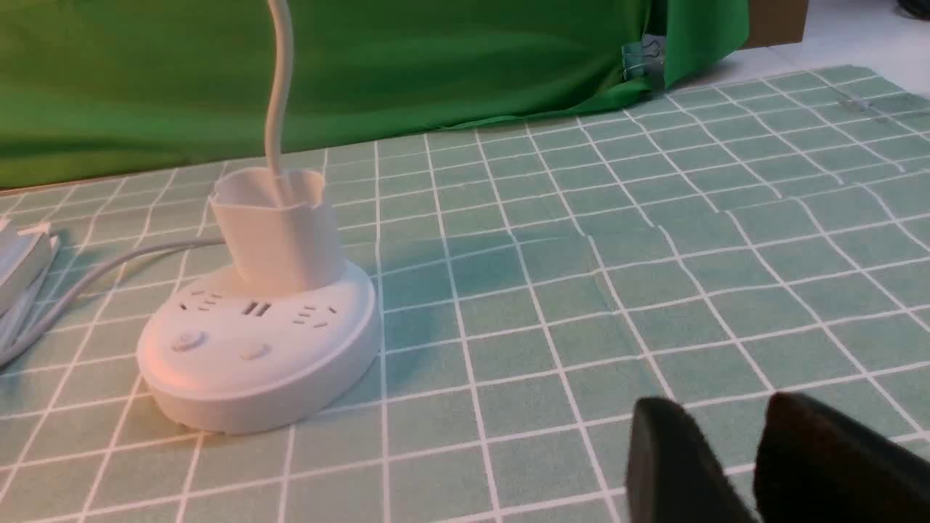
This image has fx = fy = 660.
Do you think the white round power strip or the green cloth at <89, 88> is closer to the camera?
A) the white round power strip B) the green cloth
A
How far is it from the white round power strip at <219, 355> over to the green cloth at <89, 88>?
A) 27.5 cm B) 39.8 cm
B
